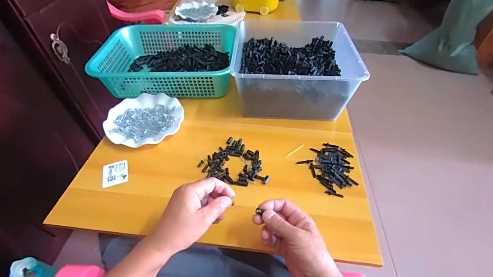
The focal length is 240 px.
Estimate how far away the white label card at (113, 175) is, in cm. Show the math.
Edges: (126, 160), (102, 187)
Physical size ≈ 7.8 cm
Apparent size = √((126 − 102)² + (187 − 160)²) = 36 px
Distance = focal length × physical size / apparent size = 240 × 7.8 / 36 = 52.0 cm
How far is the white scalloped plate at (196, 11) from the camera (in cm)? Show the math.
Edges: (175, 10), (218, 10)
Physical size ≈ 19.5 cm
Apparent size = 218 − 175 = 43 px
Distance = focal length × physical size / apparent size = 240 × 19.5 / 43 = 108.8 cm
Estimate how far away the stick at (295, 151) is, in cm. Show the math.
Edges: (285, 157), (304, 144)
Physical size ≈ 5.1 cm
Apparent size = √((304 − 285)² + (157 − 144)²) = 23 px
Distance = focal length × physical size / apparent size = 240 × 5.1 / 23 = 53.2 cm
